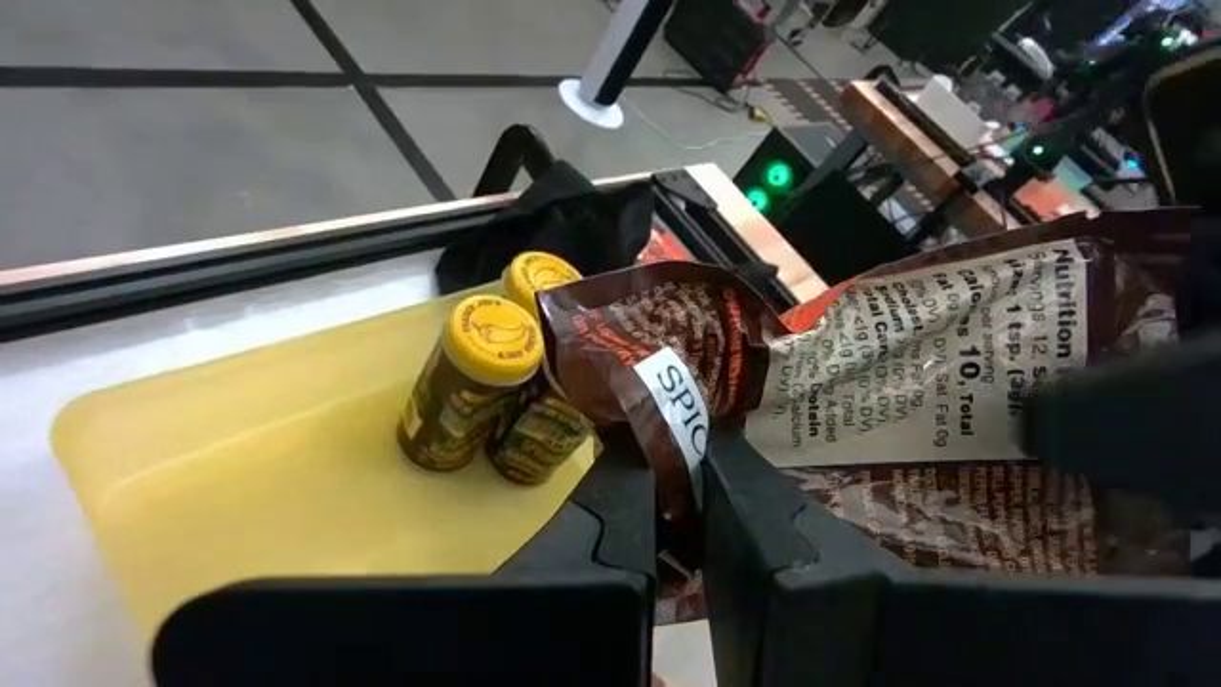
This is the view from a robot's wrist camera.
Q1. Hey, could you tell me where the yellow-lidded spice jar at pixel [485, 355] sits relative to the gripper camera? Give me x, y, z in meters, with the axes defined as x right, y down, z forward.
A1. -0.060, 0.003, 0.289

